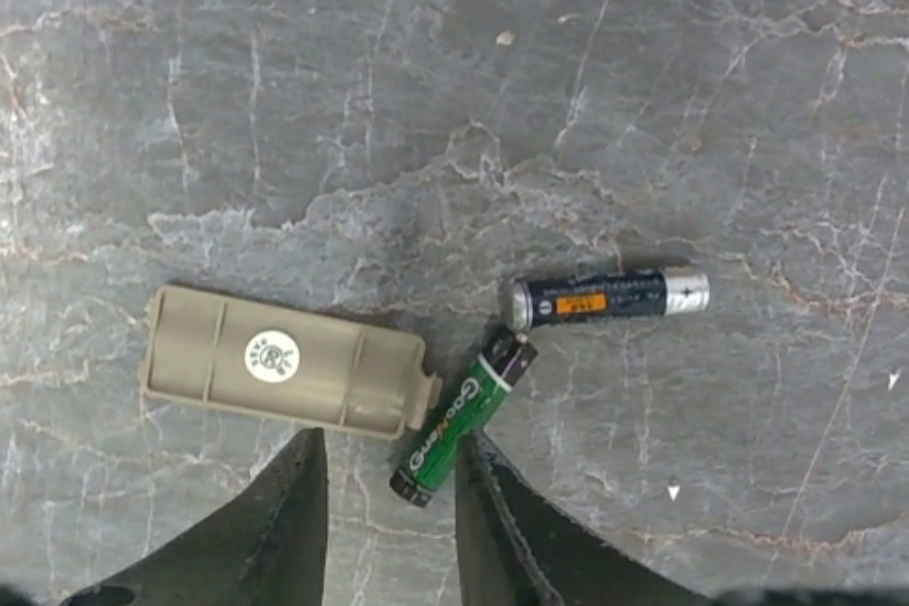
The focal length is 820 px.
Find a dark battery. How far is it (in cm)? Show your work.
Position in the image: (646, 292)
Edge pixels: (503, 306), (707, 289)
Apparent span = sqrt((707 - 503)**2 + (306 - 289)**2) = 205 px
True span ~ 4.3 cm
Depth = focal length * true span / apparent span = 820 * 4.3 / 205 = 17.2 cm
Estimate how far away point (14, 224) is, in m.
0.156
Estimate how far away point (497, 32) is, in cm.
15.5
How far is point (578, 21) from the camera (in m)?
0.156
